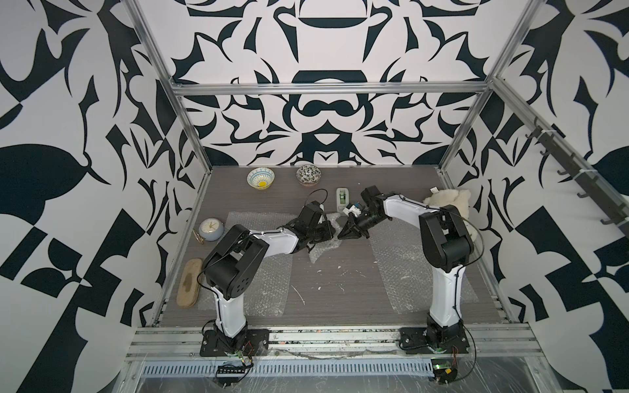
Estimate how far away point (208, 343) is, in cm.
74.7
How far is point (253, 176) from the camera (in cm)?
114.4
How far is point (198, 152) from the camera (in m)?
1.166
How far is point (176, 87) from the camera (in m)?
0.931
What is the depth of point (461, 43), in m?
0.846
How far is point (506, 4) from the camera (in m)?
0.762
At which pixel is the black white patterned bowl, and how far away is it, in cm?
(308, 175), 116.4 cm
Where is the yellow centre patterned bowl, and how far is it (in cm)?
(261, 178), 116.3 cm
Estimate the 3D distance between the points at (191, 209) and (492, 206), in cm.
125.2
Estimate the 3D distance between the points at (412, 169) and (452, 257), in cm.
76.1
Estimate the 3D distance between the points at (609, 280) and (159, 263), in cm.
129.2
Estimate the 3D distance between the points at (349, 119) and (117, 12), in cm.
82.8
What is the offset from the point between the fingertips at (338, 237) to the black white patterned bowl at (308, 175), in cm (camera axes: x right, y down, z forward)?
-11.8, -24.7, 24.2
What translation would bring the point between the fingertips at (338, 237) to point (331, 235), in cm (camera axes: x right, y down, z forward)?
-3.0, -2.3, -8.0
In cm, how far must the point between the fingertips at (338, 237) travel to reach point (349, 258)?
9.2
